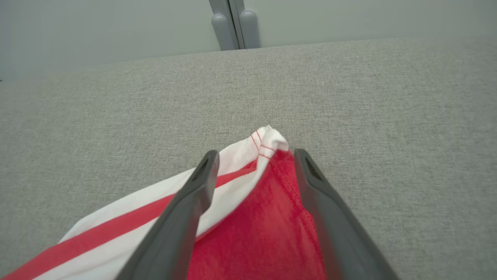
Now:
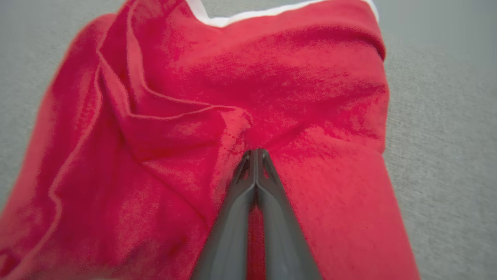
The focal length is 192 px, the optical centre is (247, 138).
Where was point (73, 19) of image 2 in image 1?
out of view
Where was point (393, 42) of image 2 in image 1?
[285, 100]
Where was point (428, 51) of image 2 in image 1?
[328, 96]
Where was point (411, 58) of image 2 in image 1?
[307, 123]
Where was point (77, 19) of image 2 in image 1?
out of view
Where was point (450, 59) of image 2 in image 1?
[354, 98]
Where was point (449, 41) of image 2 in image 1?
[353, 60]
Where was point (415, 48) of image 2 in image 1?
[312, 98]
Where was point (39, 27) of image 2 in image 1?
out of view
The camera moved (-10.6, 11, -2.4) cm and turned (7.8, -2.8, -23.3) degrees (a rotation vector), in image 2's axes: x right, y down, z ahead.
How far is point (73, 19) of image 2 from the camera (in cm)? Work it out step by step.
Match in image 1: out of view, so can't triangulate
Estimated depth ≈ 21.8 cm
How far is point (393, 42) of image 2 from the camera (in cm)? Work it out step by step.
Match in image 1: (285, 100)
Lens distortion: small
Without the rotation = (285, 100) rotated by (-7.8, 2.8, 23.3) degrees = (301, 146)
Disparity in y = 146 - 42 = 104 px
Pixels from centre = 146 - 138 = 8 px
Depth = (focal length * move down - pixels from centre * move ahead) / disparity = (192 * 11 - 8 * (-2.4)) / 104 = (2112 - (-19.2)) / 104 = 2131.2 / 104 = 20.5 cm
